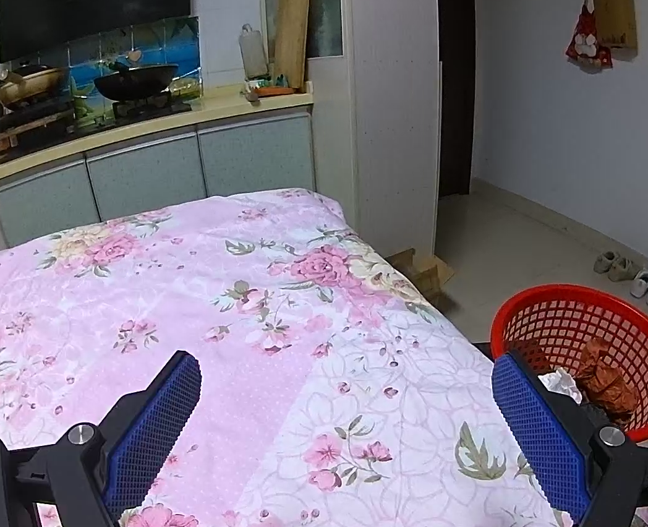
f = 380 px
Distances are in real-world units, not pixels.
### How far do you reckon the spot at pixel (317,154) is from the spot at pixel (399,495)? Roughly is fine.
1.2 meters

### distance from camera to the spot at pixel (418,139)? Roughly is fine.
1.1 meters

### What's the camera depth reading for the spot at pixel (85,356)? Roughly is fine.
0.3 meters

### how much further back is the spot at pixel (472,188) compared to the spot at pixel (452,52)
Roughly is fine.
0.5 meters

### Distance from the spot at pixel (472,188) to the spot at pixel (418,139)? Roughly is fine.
1.6 meters

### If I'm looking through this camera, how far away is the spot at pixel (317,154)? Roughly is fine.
1.2 meters

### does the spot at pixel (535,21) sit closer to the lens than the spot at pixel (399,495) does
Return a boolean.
false

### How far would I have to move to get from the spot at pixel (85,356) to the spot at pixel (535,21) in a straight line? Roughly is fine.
2.3 meters

